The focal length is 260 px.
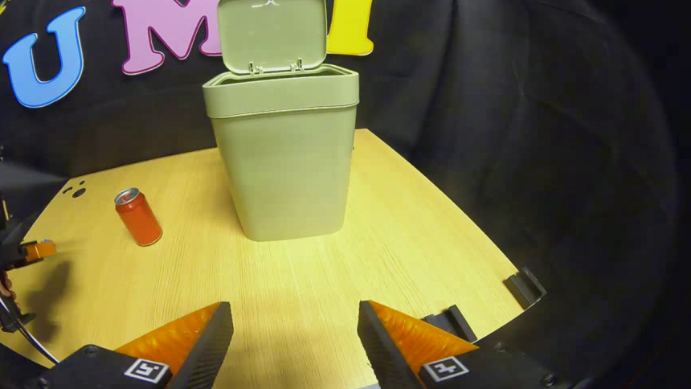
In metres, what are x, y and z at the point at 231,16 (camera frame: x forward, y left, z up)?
(0.306, 0.171, 0.349)

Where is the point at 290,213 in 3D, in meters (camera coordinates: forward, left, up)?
(0.383, 0.083, -0.032)

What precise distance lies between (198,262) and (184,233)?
0.304 ft

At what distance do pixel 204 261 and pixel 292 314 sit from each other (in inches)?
7.06

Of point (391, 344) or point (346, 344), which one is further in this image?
point (346, 344)

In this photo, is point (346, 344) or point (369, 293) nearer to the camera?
point (346, 344)

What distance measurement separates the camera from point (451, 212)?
50.3 centimetres

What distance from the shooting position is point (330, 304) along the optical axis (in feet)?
1.063

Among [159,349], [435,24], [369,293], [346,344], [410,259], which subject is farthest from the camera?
[435,24]

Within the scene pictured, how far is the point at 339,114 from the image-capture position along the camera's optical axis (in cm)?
29.9

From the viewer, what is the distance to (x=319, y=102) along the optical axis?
27.9cm

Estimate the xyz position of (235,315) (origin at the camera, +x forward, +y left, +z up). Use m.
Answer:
(0.289, 0.139, -0.187)

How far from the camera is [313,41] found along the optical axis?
15.37 inches

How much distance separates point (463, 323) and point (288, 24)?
593 millimetres

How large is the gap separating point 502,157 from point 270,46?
0.675m

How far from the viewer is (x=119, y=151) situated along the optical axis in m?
0.552

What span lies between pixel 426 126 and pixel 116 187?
3.314 ft

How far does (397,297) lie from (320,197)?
7.92 inches

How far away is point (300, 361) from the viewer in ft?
0.812

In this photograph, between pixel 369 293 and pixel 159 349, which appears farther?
pixel 369 293

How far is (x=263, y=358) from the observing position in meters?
0.243

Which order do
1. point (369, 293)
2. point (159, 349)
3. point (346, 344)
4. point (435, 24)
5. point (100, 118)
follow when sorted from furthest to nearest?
point (435, 24)
point (100, 118)
point (369, 293)
point (346, 344)
point (159, 349)

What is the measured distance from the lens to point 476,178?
753 millimetres
